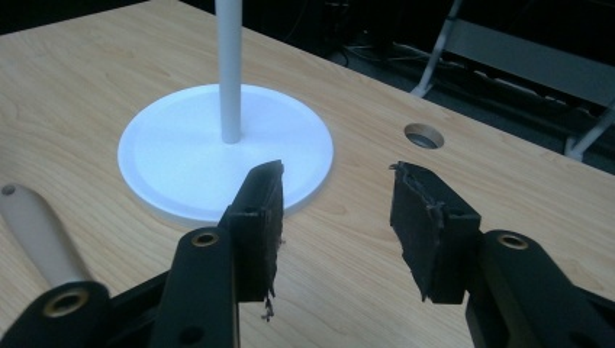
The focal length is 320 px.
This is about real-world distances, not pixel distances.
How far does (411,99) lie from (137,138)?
0.35 metres

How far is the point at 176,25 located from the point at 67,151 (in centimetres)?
31.6

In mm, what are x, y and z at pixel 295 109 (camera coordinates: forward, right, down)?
(370, -13, -77)

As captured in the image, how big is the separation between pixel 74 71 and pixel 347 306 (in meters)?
0.42

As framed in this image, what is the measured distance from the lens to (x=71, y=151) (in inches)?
11.76

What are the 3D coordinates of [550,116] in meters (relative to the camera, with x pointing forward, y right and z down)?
(1.613, 1.262, -0.300)

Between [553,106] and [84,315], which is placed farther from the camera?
[553,106]

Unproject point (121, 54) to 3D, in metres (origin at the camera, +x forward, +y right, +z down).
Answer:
(0.434, -0.257, -0.167)

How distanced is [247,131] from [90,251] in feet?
0.57

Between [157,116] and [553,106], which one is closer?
[157,116]

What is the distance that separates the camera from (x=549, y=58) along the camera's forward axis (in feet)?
4.17

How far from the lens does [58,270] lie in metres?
0.21

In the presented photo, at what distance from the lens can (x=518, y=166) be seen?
364 millimetres

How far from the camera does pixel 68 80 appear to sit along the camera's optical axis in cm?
37.9

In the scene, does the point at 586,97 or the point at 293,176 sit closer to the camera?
the point at 293,176

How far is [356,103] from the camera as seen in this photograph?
1.363 ft

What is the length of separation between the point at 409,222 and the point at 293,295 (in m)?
0.16

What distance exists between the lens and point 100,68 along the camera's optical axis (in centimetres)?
40.4

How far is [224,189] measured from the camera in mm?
275

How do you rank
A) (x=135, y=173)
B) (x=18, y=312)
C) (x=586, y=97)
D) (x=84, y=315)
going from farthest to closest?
(x=586, y=97), (x=135, y=173), (x=18, y=312), (x=84, y=315)

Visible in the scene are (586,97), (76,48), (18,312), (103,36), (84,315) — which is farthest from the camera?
(586,97)

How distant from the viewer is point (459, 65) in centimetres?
186.7

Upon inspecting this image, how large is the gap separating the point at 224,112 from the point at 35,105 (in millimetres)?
223
